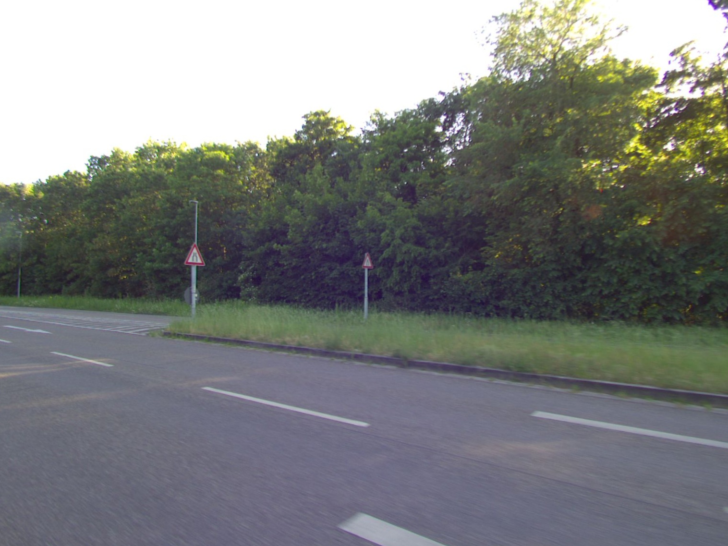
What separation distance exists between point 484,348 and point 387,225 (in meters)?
17.8

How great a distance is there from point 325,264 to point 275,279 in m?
4.88

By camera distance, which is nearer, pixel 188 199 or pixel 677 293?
pixel 677 293

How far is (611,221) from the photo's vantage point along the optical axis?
22651 mm

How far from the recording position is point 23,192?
61060mm

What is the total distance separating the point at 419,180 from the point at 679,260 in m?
15.6

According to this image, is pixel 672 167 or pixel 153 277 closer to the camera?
pixel 672 167

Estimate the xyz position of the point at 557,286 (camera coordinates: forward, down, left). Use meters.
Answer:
(23.02, 0.60, -8.96)

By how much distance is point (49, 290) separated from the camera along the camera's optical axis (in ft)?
183

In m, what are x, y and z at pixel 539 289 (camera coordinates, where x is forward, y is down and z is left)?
(23.22, 0.76, -8.24)

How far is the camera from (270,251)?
3369cm

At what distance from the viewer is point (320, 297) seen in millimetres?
30951

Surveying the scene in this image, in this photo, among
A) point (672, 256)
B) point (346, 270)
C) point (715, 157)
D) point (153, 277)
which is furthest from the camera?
point (153, 277)

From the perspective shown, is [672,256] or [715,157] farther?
[715,157]

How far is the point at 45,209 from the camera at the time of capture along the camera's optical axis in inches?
2257

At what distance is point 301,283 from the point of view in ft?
105

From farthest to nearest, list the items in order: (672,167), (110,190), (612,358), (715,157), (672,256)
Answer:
(110,190) → (715,157) → (672,167) → (672,256) → (612,358)

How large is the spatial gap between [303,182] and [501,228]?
16.3 metres

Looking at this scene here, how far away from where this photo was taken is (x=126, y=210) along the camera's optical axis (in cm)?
4540

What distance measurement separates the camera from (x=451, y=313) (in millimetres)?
25877

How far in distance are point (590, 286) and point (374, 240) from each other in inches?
433

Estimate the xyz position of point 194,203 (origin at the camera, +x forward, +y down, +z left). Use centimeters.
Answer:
(4117, -594, 1496)

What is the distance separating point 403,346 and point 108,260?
43.1m
